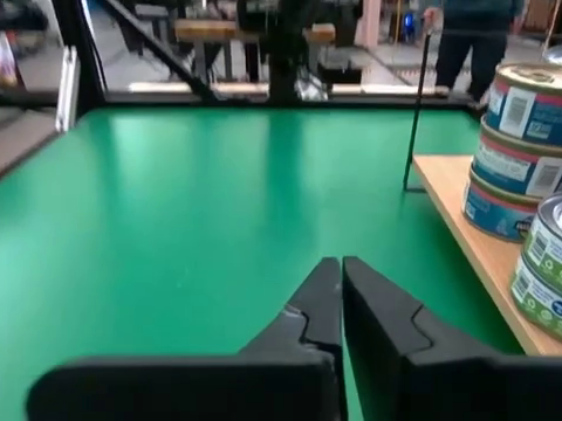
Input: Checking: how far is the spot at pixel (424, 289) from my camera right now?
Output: 31.5 cm.
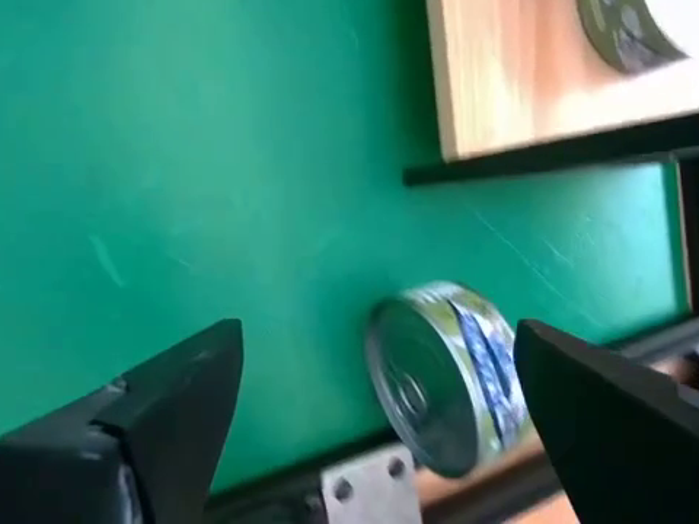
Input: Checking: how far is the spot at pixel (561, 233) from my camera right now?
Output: 31.0 cm.
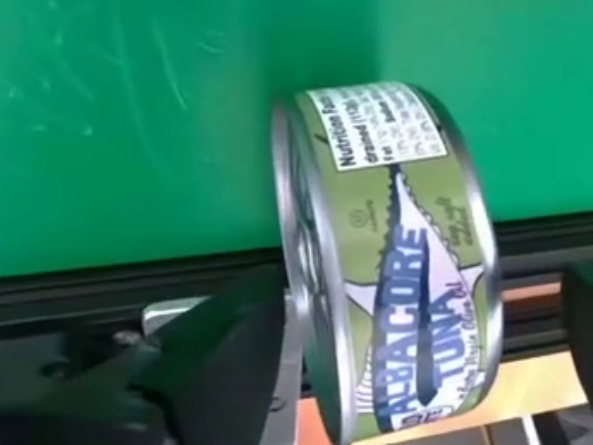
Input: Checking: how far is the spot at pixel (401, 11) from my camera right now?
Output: 14.4 cm.
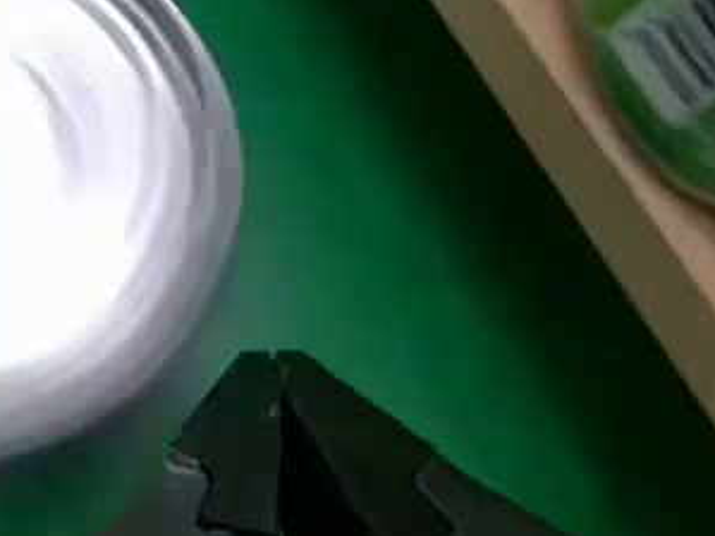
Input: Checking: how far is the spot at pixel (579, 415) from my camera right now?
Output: 15.1 cm.
